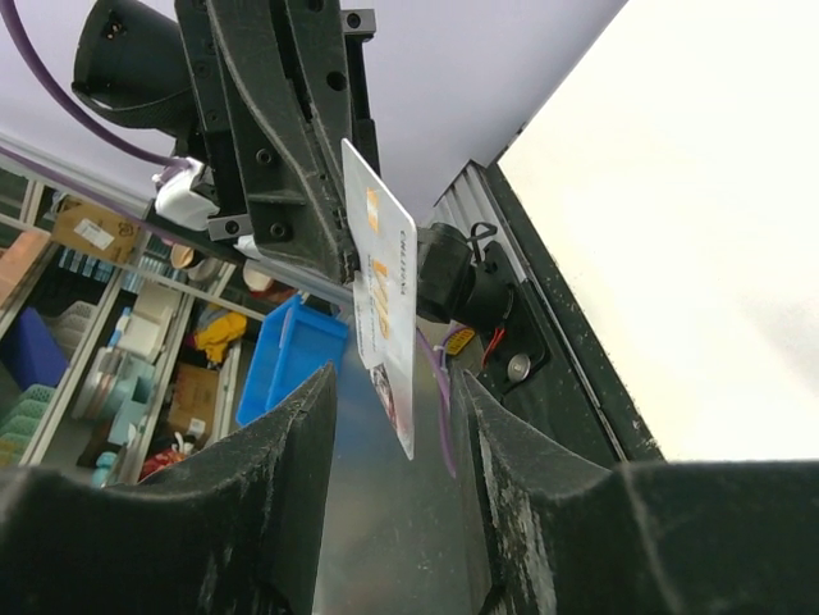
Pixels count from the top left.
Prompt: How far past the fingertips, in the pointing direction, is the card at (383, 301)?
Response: ~0.8 inches.

